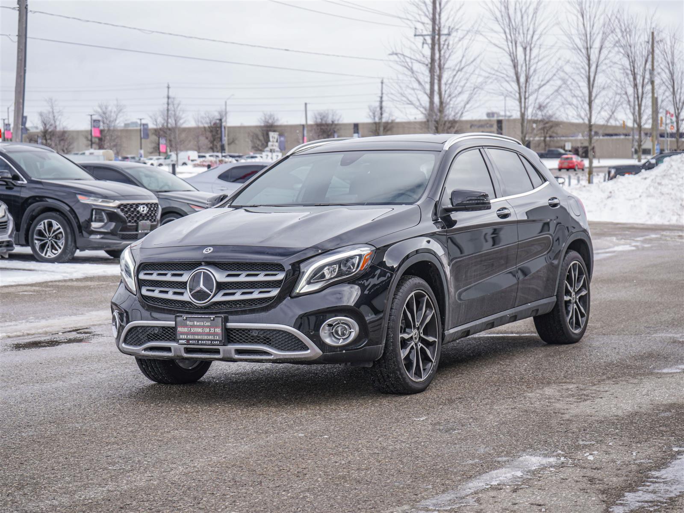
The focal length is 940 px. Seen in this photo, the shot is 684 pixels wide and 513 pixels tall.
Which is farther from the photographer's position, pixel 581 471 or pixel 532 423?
pixel 532 423

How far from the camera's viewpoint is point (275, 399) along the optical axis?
5.95 meters

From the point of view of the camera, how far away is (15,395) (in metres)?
6.16

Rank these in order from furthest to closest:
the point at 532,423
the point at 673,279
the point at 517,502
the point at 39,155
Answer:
1. the point at 39,155
2. the point at 673,279
3. the point at 532,423
4. the point at 517,502

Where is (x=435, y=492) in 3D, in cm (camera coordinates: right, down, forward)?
(40, 101, 404)

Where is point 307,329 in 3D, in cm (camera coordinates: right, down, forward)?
(-20, 42, 546)

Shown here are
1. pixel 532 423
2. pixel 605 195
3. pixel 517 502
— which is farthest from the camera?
pixel 605 195

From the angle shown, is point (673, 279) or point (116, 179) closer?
point (673, 279)

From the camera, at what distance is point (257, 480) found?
13.9ft

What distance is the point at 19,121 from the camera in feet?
100

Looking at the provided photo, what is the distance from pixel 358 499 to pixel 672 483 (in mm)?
1382

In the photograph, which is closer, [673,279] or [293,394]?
[293,394]

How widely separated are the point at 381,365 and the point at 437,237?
1.00 meters

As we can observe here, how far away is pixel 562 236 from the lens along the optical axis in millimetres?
7973

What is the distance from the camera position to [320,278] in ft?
18.0

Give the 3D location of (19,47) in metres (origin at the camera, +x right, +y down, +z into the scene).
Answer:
(-10.09, -6.55, 29.52)

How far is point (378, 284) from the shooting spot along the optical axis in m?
5.60

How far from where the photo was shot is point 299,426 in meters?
5.26

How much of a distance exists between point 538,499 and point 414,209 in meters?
2.67

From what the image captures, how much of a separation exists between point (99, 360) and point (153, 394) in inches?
57.4

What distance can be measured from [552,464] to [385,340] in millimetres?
1495

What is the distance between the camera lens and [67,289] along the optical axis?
41.0 feet

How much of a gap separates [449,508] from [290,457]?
1.06m
